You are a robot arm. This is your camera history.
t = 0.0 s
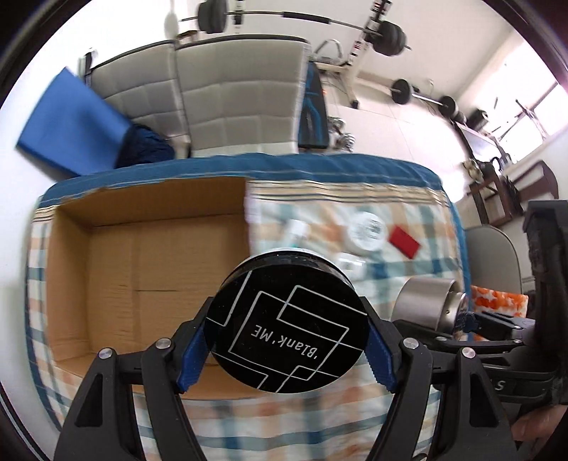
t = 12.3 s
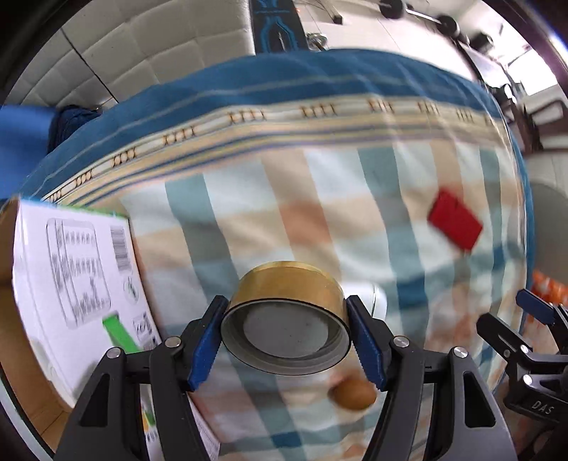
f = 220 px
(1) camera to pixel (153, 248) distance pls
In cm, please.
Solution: That's 14.4 cm.
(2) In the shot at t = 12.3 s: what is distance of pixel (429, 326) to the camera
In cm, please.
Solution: 16.9 cm or so.
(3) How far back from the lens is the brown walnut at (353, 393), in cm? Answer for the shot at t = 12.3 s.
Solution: The depth is 14.8 cm.
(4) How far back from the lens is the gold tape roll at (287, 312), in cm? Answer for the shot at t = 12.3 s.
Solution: Roughly 9.7 cm.
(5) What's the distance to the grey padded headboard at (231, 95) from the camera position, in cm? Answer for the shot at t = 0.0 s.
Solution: Approximately 55.8 cm.
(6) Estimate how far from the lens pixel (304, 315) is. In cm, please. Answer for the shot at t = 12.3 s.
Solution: Estimated at 9.7 cm.
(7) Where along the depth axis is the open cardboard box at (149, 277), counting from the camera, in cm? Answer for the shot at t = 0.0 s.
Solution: The camera is 29.9 cm from the open cardboard box at (149, 277).
